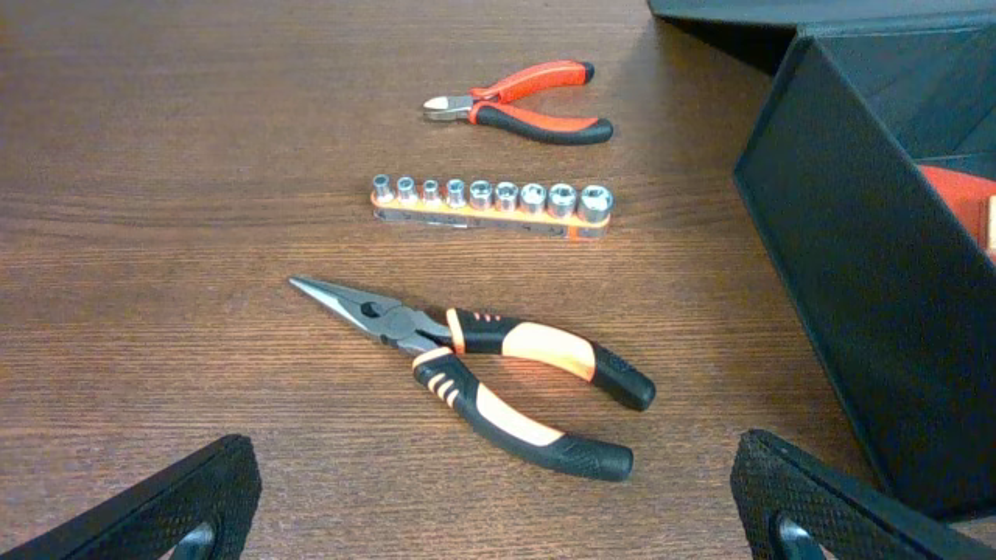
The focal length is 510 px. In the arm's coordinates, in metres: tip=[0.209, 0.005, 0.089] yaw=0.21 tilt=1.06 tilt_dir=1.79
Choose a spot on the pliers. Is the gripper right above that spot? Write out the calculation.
Pliers: at (453, 383)
Where the gripper would land: (500, 538)
Offset right in the picture ~ -0.019 m
Offset up in the picture ~ 0.052 m
Picture right, in the arm's axes = (cos(yaw), sin(yaw)) = (cos(0.21), sin(0.21)) = (0.978, 0.208)
Picture up, in the arm's axes = (-sin(yaw), cos(yaw)) = (-0.208, 0.978)
Move = offset right * picture right + offset up * picture up = -0.019 * (0.978, 0.208) + 0.052 * (-0.208, 0.978) = (-0.029, 0.047) m
Goal = tip + move = (0.209, 0.005) + (-0.029, 0.047) = (0.180, 0.052) m
Length of the move = sqrt((-0.029)**2 + 0.047**2) = 0.055 m
Lined up (within 0.02 m)? 0.055 >= 0.02, so no
